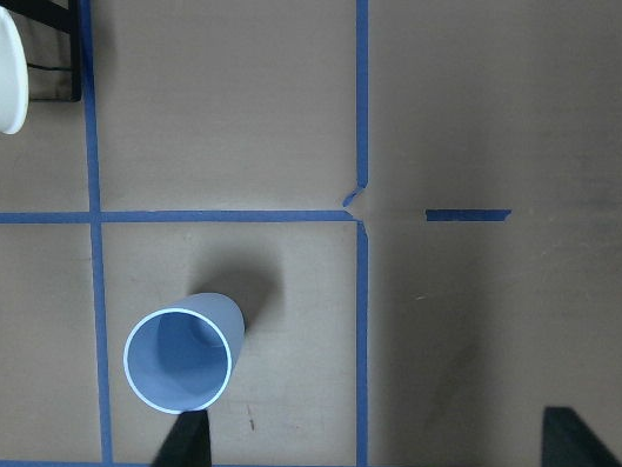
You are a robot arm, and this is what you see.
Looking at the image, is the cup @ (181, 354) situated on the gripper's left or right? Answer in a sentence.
To bring the tool in line with the cup @ (181, 354), nudge it left.
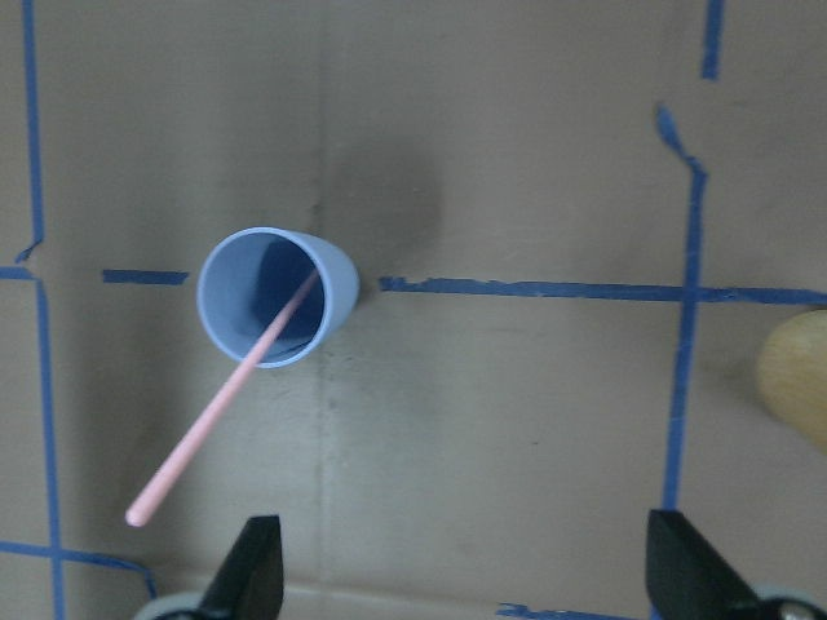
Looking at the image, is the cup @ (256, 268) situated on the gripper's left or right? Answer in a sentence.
To bring the tool in line with the cup @ (256, 268), nudge it left.
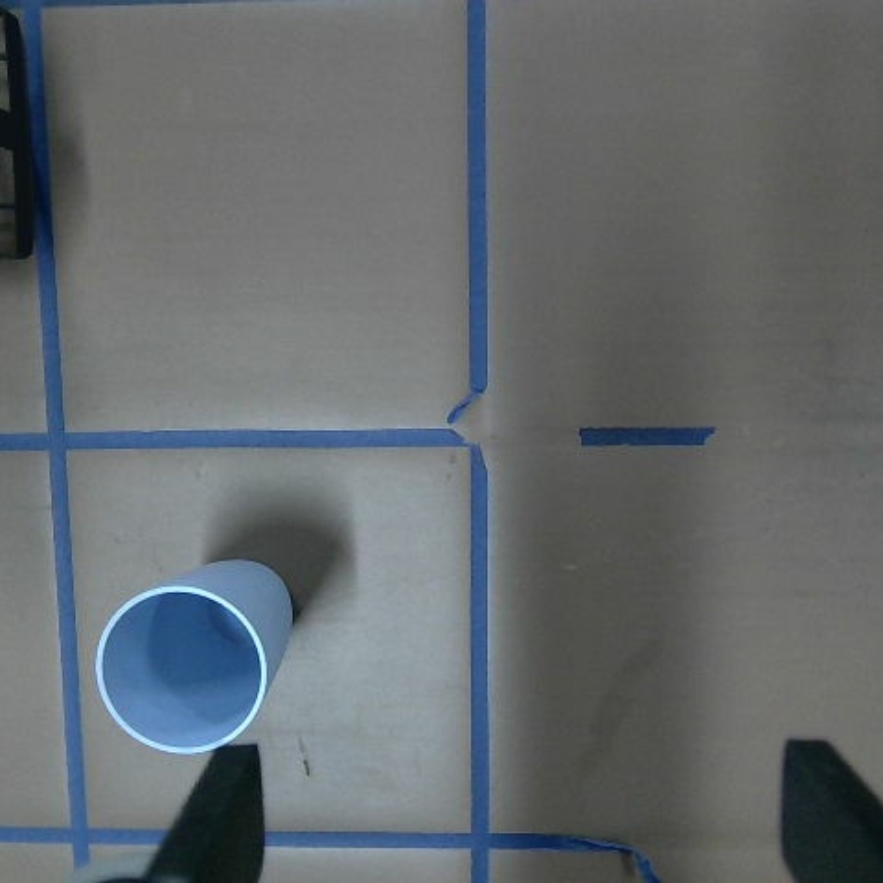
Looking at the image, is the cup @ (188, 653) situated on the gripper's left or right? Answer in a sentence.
To bring the tool in line with the cup @ (188, 653), nudge it left.
